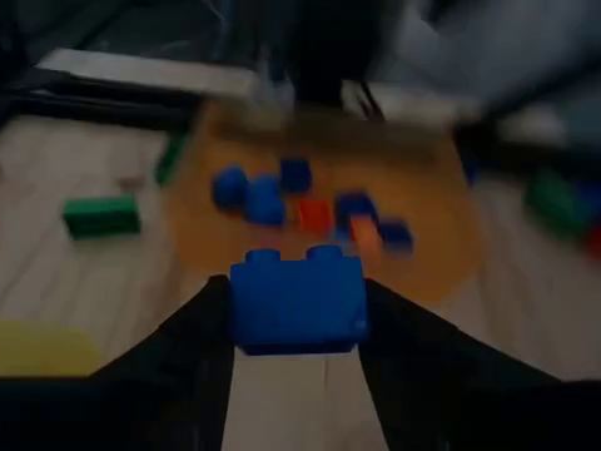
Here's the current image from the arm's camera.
[INFO] camera depth of the short blue studded brick at [297, 297]: 9.5cm
[INFO] more remote of the surface at [66, 25] and the surface at [372, 199]: the surface at [66, 25]
[INFO] excess range of the surface at [89, 20] relative to the surface at [529, 228]: 223.8cm
[INFO] farther from camera (the surface at [208, 320] vs the surface at [577, 188]): the surface at [577, 188]
[INFO] range to the surface at [229, 100]: 42.8cm
[INFO] Euclidean distance the short blue studded brick at [297, 297] to the surface at [208, 320]: 2.5cm
[INFO] the surface at [66, 25] distance from the surface at [229, 100]: 289.8cm
